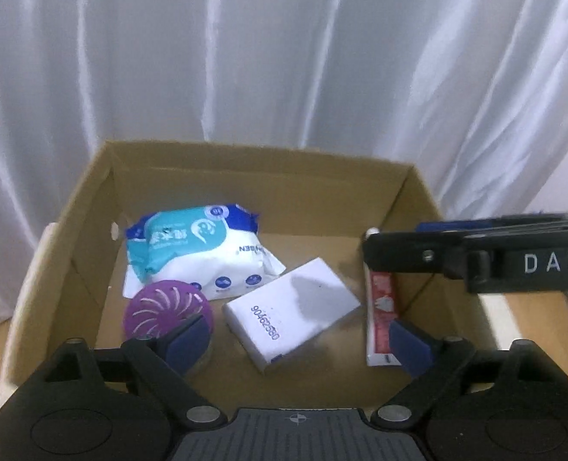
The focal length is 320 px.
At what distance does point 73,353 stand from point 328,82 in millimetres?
464

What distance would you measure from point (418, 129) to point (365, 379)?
43.2 cm

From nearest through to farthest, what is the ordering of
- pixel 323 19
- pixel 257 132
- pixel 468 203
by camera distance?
pixel 323 19 < pixel 257 132 < pixel 468 203

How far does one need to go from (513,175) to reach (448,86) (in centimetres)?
34.5

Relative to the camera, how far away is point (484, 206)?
69.2 centimetres

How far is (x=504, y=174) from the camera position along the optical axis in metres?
0.62

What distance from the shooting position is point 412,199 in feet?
0.99

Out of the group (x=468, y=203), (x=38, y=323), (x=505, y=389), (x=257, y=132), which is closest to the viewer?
(x=505, y=389)

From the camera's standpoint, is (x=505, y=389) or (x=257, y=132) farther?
(x=257, y=132)

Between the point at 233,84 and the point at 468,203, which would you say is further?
the point at 468,203

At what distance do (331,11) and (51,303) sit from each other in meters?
0.45

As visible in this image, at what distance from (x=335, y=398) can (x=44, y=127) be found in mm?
536

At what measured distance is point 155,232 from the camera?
0.27 meters

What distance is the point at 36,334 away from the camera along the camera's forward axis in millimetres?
137

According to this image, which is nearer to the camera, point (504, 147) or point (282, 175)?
point (282, 175)

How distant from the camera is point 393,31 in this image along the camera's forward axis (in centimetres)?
38.7

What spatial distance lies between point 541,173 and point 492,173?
21.1cm

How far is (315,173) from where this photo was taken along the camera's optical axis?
0.31 metres

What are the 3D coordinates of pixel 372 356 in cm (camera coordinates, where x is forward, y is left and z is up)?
(25.8, -7.6, -10.9)

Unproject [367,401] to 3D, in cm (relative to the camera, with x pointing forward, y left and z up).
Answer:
(23.8, -6.9, -14.4)

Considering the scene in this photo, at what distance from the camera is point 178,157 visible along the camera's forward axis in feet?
0.95

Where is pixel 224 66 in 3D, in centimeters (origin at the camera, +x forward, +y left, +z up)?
(39.9, 8.4, 22.5)

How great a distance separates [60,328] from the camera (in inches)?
6.60
